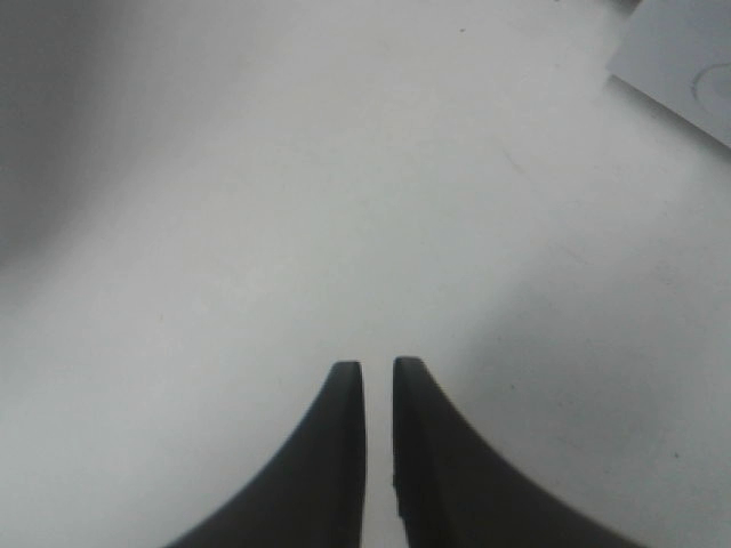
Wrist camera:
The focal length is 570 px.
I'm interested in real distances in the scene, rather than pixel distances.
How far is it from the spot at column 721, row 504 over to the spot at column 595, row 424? 54 mm
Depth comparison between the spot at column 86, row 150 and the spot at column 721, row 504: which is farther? the spot at column 86, row 150
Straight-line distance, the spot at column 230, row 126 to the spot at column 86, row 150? 65 mm
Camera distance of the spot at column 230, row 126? 251 mm
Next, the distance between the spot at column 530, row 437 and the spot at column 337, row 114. 154 mm
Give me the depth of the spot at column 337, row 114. 246 mm
